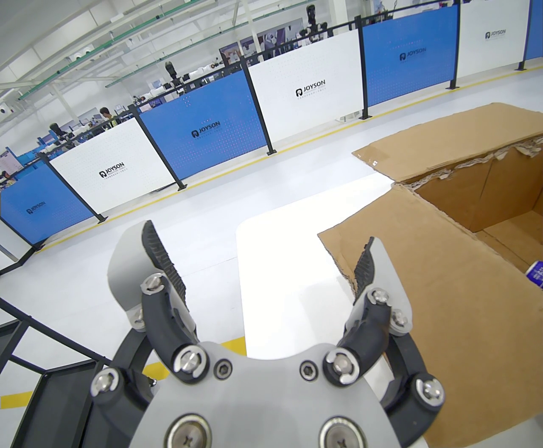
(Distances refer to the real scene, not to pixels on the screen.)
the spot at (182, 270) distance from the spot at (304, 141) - 236 cm
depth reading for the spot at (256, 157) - 299 cm
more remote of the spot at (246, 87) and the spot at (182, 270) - the spot at (246, 87)
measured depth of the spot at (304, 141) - 288 cm
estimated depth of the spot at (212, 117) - 254 cm
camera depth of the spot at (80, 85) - 510 cm
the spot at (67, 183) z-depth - 265 cm
